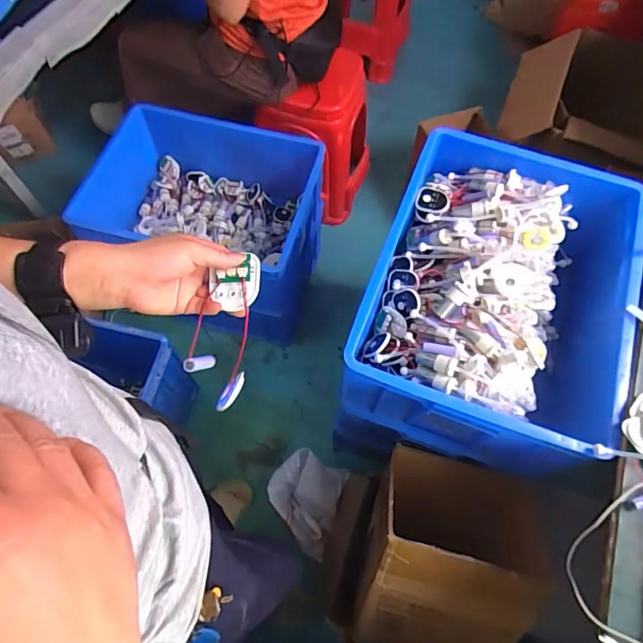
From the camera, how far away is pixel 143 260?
15.99 inches

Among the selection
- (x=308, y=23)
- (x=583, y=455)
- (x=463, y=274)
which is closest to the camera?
(x=583, y=455)

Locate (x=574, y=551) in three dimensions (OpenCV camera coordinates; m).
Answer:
(0.338, 0.308, 0.621)

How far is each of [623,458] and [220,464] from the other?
1.032 meters

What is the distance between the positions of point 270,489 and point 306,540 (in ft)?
0.557

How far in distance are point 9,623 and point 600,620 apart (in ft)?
2.150

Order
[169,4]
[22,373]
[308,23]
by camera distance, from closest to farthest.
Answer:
[22,373], [308,23], [169,4]

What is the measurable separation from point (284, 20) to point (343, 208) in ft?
2.220

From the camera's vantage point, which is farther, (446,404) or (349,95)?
(349,95)

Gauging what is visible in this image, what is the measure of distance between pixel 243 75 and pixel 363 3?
4.803ft

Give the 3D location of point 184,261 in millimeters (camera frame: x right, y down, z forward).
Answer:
(-122, -53, 413)

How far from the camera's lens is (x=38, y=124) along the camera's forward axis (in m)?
1.798

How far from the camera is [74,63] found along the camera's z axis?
1699 mm

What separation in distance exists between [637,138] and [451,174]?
25.32 inches

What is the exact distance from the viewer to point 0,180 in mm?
1621

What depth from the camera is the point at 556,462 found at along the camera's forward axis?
801mm

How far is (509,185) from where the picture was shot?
0.906m

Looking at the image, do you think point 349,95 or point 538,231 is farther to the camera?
point 349,95

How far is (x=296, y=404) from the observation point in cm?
145.0

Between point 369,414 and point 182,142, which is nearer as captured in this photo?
point 369,414

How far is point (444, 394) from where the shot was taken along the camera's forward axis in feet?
2.264

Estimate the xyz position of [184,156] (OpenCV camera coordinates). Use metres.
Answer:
(-0.427, -0.512, 1.448)

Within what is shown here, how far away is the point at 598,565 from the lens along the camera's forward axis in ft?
1.958
